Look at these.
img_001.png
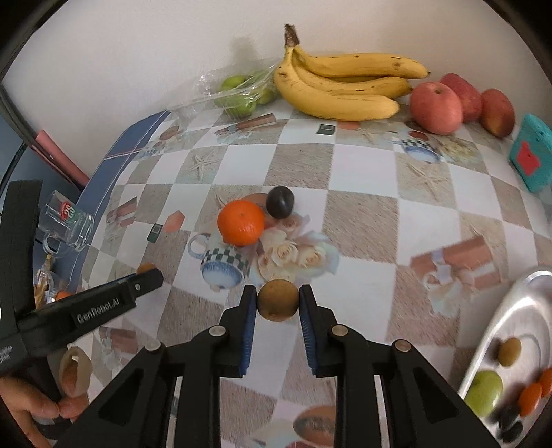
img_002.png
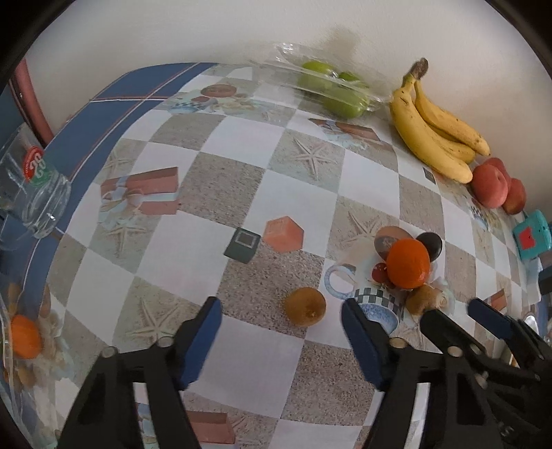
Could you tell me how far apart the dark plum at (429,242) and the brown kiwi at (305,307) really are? The straight-line distance between the dark plum at (429,242) and the brown kiwi at (305,307) is 12.5 cm.
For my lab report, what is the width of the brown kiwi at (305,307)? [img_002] To fit around the brown kiwi at (305,307), the fingers should spread 2.7 cm.
